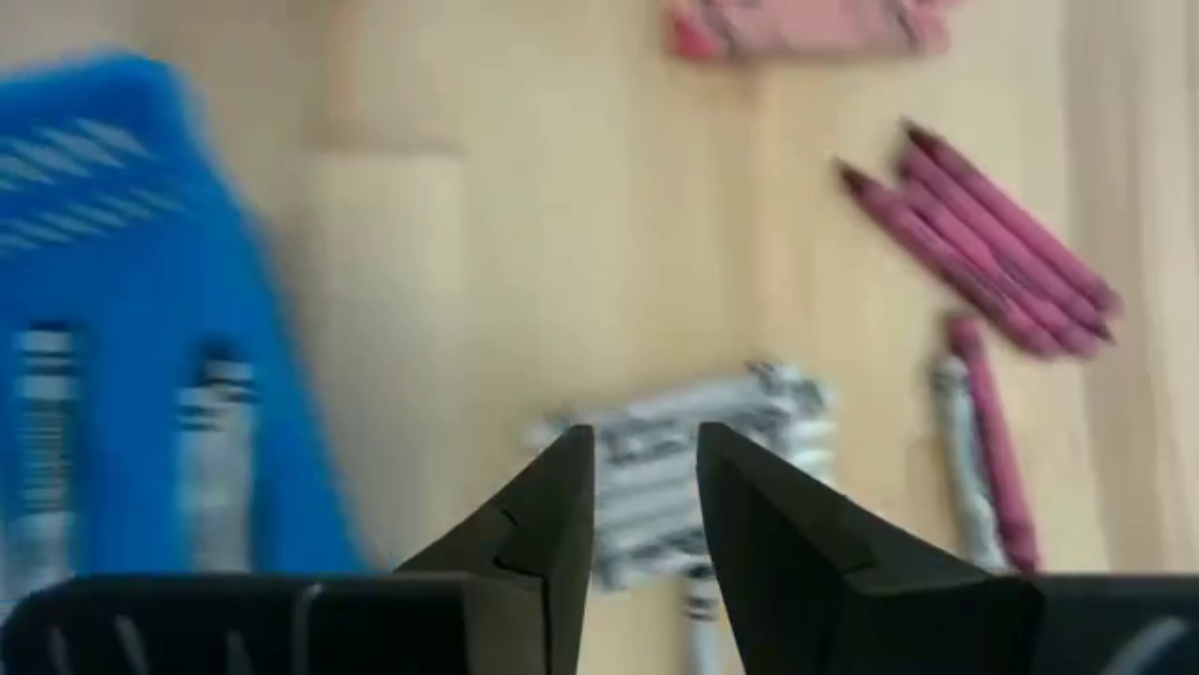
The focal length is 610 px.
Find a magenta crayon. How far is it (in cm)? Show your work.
Location: (960, 167)
Edges: (907, 123), (1118, 308)
Span in the image = sqrt((1118 - 907)^2 + (308 - 123)^2) = 281 px
Real span ≈ 9.5 cm
Depth = focal length * real span / span in the image = 610 * 9.5 / 281 = 20.6 cm
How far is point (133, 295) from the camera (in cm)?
16.3
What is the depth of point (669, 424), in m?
0.176
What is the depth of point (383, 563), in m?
0.170
